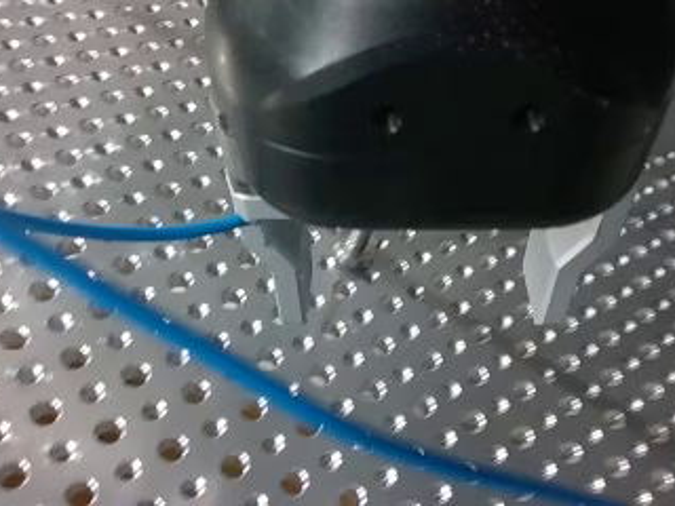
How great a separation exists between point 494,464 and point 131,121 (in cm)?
20.6

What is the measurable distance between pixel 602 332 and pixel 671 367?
3.4cm

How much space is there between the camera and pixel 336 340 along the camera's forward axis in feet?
0.80

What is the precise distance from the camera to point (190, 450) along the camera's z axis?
0.20 meters

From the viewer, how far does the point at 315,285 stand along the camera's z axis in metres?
0.26

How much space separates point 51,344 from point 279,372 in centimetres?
7.5

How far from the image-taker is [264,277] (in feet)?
0.82

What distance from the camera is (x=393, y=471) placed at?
21.7 centimetres

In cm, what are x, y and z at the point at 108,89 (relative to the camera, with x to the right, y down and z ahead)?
(-10.1, -7.2, 29.1)

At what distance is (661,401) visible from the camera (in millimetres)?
263

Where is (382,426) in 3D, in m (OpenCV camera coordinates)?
(0.016, 0.062, 0.226)

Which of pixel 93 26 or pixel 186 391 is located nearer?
pixel 186 391

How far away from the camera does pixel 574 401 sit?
252 mm

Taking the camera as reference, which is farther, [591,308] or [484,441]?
[591,308]

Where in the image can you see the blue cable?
[235, 370]

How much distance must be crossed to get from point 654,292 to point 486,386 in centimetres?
11.5

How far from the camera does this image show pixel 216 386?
0.22 metres

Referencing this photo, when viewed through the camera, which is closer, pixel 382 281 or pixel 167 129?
pixel 382 281
